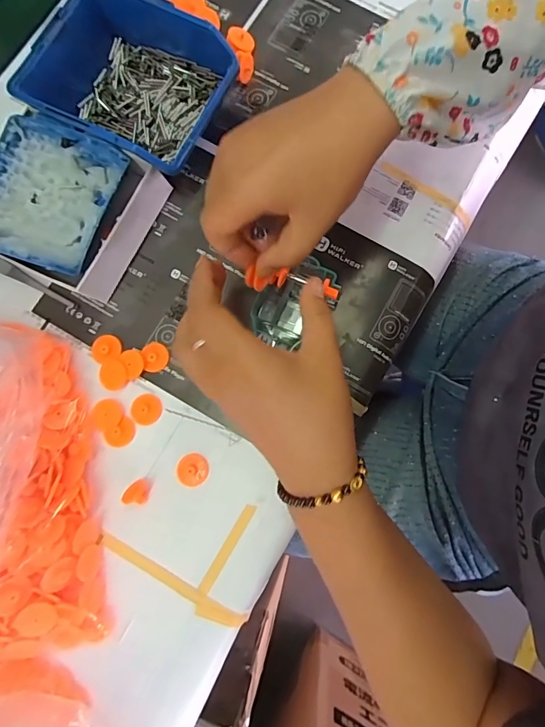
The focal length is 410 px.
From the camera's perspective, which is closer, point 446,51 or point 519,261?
point 446,51

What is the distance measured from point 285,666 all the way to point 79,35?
1.016 m

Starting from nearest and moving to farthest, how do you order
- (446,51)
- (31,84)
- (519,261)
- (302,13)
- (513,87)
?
(446,51) < (513,87) < (31,84) < (302,13) < (519,261)

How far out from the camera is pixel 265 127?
214mm

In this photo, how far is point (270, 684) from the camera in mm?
835

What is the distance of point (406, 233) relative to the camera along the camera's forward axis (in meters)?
0.307

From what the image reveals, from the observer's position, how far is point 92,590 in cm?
31.7

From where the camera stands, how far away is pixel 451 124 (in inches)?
8.44

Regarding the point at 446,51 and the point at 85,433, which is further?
the point at 85,433

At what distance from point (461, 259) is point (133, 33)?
38.9 cm

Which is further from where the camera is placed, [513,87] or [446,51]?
[513,87]

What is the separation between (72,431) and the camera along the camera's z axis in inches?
12.93

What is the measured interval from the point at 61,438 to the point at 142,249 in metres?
0.151

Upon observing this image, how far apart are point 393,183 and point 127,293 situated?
232mm

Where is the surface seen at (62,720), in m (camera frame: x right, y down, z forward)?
(-0.116, 0.203, 0.293)

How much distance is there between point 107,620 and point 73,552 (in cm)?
5.3

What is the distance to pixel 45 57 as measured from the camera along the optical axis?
29.9cm

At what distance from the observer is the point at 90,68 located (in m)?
0.330

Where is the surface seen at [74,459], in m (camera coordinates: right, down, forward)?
(-0.134, 0.061, 0.328)

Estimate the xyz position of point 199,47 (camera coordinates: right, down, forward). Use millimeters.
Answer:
(-53, -249, 301)

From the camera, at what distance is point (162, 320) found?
33.4 centimetres

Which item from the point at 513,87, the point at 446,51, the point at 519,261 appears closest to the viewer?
the point at 446,51

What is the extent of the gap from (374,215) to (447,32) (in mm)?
141
